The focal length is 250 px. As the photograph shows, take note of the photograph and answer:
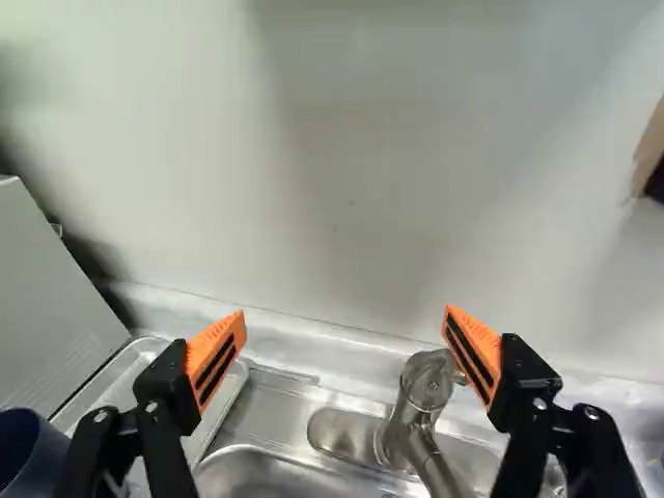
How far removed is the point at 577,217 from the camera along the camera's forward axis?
0.224 meters

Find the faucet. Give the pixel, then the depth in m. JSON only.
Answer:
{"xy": [420, 399], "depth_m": 0.230}

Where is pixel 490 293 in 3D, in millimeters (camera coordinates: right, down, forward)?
(175, 42, 292)

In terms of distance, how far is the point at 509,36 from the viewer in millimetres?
168

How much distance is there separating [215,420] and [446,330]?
1.159ft

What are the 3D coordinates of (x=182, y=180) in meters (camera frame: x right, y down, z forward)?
(-0.196, -0.095, 0.303)

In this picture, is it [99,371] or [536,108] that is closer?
[536,108]

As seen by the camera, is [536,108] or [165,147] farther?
[165,147]

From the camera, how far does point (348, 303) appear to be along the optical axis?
1.170 ft

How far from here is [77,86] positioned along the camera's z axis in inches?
10.38

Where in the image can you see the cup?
(29, 462)

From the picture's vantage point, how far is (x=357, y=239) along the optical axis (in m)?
0.292

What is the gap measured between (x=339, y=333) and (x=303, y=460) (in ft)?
0.556

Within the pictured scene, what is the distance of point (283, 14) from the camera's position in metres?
0.190

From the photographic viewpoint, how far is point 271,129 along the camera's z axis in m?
0.243

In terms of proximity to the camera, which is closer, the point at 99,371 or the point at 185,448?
the point at 185,448

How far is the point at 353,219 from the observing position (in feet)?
0.913

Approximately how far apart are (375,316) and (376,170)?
0.208 meters

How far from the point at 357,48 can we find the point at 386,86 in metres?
0.035
